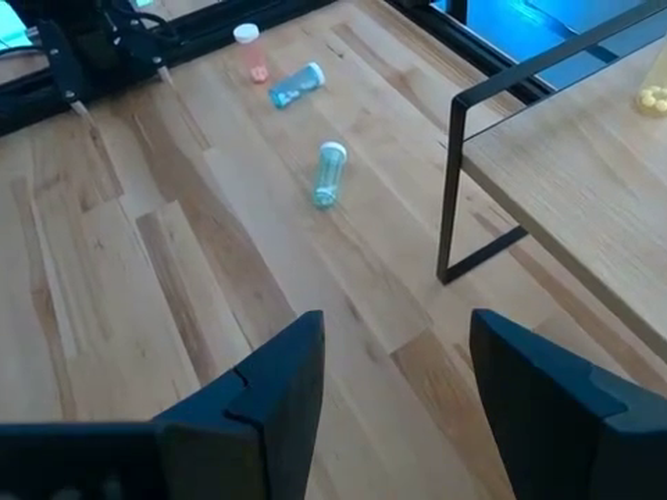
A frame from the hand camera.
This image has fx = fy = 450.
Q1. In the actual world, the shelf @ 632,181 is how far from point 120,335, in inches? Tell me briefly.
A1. Straight-line distance, the shelf @ 632,181 to point 120,335: 14.9 inches.

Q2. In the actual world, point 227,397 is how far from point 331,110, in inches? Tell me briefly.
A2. Straight-line distance, point 227,397 to point 331,110: 18.5 inches.

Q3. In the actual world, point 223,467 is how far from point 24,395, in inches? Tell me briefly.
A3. Straight-line distance, point 223,467 to point 24,395: 15.5 inches.

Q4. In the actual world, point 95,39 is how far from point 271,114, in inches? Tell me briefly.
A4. Straight-line distance, point 95,39 to point 271,114: 8.9 inches.

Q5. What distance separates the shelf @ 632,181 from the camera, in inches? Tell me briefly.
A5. The estimated depth of the shelf @ 632,181 from the camera is 8.6 inches.

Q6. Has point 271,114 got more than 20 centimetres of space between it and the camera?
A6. yep

